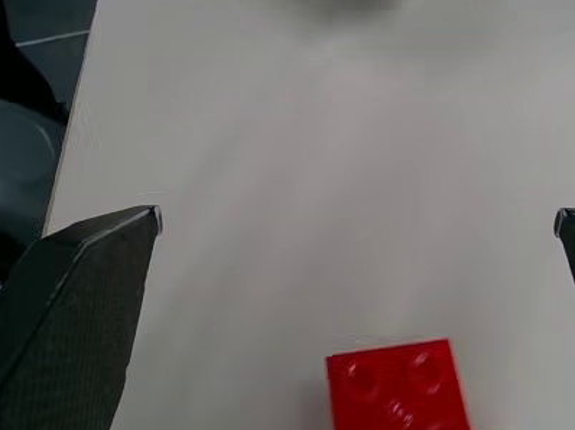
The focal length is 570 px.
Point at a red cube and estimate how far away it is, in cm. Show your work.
Pixel: (403, 414)
Edge pixels: (333, 428), (465, 409)
Apparent span = sqrt((465 - 333)^2 + (428 - 409)^2) = 133 px
True span ≈ 3.0 cm
Distance = focal length * true span / apparent span = 570 * 3.0 / 133 = 12.9 cm
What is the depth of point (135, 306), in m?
0.090
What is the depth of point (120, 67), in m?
0.251
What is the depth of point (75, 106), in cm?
23.7
